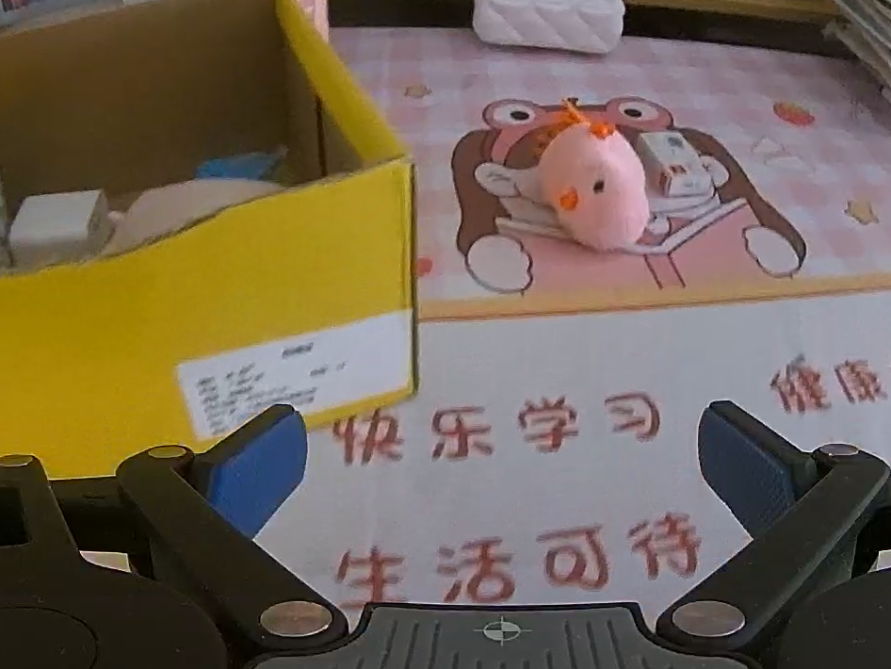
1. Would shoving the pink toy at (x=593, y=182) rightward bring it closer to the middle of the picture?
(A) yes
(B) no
B
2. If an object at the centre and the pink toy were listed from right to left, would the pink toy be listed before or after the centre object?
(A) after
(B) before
B
